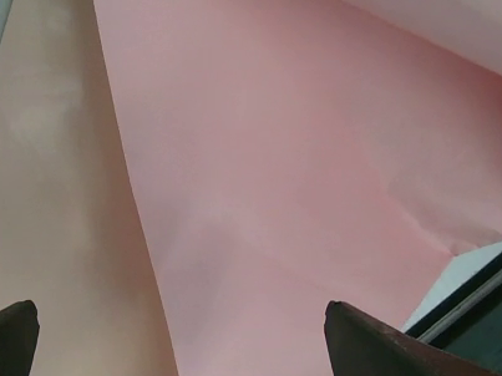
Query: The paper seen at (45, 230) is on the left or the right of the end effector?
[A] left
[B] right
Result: A
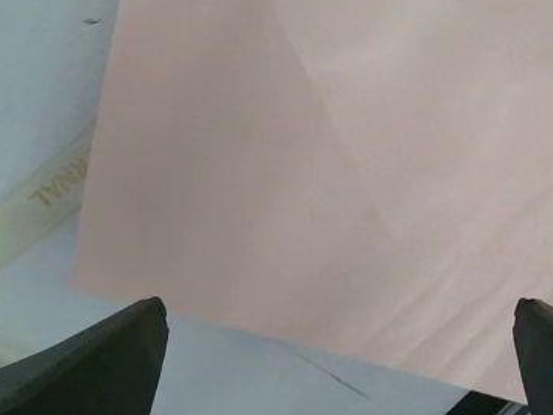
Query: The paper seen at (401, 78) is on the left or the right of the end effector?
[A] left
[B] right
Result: B
